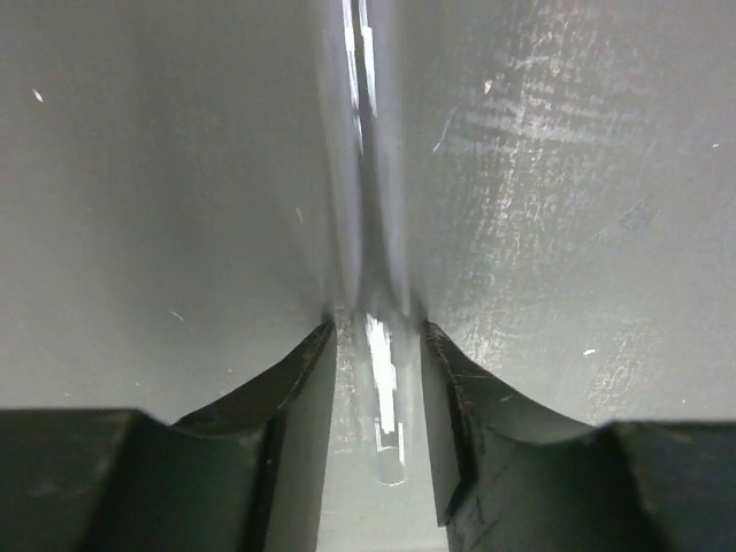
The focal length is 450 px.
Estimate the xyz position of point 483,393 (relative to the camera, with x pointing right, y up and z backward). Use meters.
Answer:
(0.021, -0.023, -0.088)

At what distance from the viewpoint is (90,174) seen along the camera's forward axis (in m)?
0.112

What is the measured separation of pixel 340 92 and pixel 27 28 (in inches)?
2.63

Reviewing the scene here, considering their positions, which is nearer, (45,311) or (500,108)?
(500,108)

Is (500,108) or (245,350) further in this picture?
(245,350)

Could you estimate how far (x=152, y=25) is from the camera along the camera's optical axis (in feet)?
0.311

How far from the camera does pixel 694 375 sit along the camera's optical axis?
0.577ft

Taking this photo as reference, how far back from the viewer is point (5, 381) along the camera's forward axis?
151mm

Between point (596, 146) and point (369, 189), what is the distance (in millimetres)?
61

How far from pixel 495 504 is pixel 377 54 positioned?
9.2cm

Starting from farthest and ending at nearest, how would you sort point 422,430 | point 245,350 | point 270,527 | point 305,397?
point 422,430 → point 245,350 → point 305,397 → point 270,527

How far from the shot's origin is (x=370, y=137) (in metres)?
0.112

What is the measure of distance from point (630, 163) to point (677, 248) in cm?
3.8

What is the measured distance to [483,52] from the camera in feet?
0.336

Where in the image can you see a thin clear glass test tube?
(380, 392)

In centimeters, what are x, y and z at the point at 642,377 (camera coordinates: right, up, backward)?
(10.5, -4.0, -17.4)

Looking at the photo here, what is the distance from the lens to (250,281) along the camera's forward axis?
5.30 inches

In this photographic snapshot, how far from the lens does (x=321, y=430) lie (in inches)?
4.71
